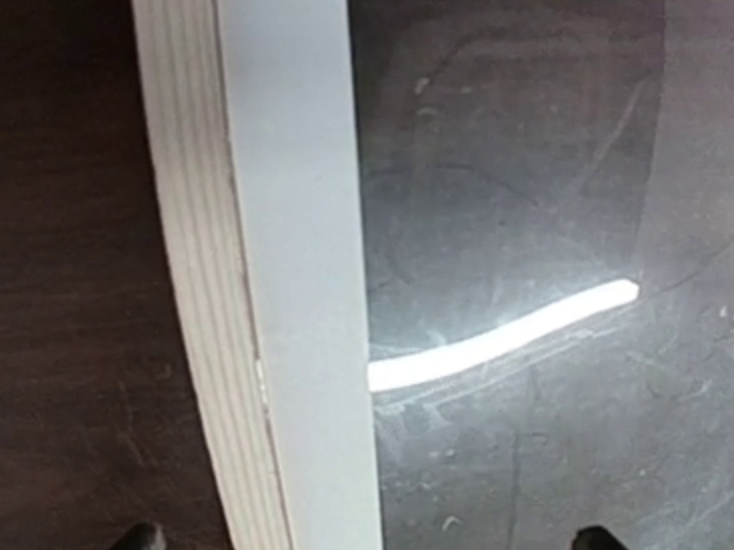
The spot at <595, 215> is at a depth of 16.5 centimeters.
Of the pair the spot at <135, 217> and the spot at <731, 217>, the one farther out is the spot at <731, 217>.
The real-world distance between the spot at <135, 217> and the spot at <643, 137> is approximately 12.4 centimeters.
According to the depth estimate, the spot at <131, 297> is 14.6 centimeters from the camera.
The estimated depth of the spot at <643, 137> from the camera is 16.0 centimeters.
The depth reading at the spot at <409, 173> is 14.9 centimeters.
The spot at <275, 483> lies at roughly 15.6 centimeters from the camera.
